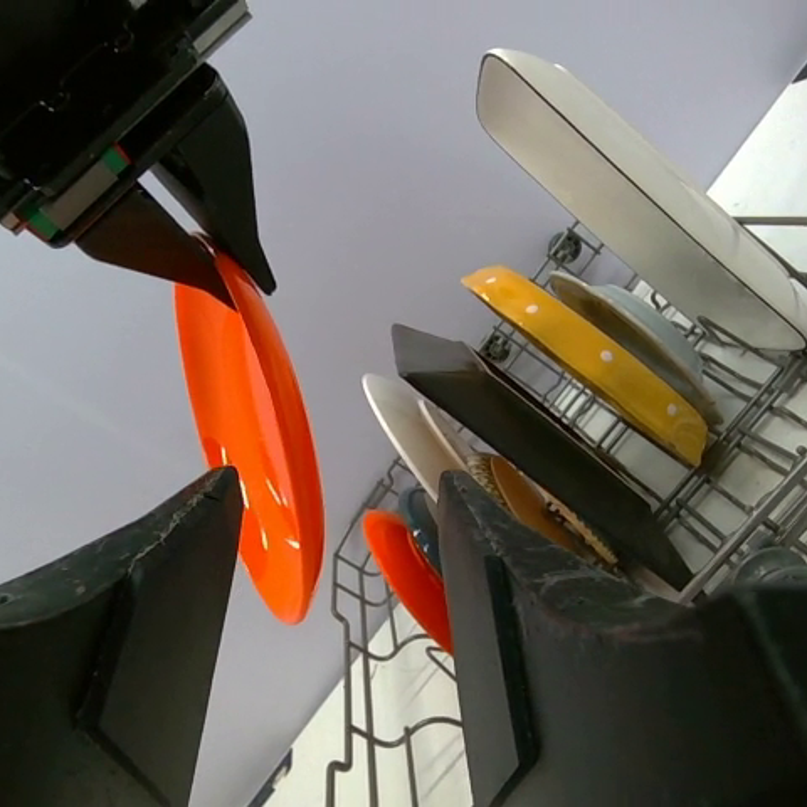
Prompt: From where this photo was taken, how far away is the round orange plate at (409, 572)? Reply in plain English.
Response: 0.45 meters.

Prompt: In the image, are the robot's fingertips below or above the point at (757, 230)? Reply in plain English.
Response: The robot's fingertips appear below the point at (757, 230) in the image.

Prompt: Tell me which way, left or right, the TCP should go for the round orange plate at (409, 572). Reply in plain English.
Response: Hmm, right.

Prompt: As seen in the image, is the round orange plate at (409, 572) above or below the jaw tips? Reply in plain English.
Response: In the image, the round orange plate at (409, 572) is below the jaw tips.

